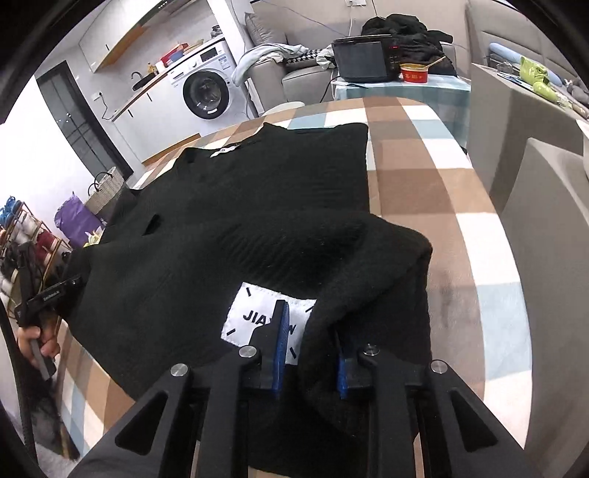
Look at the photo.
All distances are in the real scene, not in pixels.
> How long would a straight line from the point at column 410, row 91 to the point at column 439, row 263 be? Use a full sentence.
Measured point to point, the point at column 410, row 91 and the point at column 439, row 263 are 0.841 m apart.
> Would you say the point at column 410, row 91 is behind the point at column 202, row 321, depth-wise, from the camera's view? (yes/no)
Yes.
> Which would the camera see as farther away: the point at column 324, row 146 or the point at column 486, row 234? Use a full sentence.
From the camera's viewpoint, the farther of the point at column 324, row 146 and the point at column 486, row 234 is the point at column 324, row 146.
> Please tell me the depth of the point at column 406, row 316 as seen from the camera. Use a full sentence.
The point at column 406, row 316 lies at roughly 0.107 m from the camera.
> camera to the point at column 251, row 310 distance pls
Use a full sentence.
Measured from the camera, the point at column 251, row 310 is 0.136 m away.
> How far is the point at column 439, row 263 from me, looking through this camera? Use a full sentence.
The point at column 439, row 263 appears at a camera distance of 0.134 m.
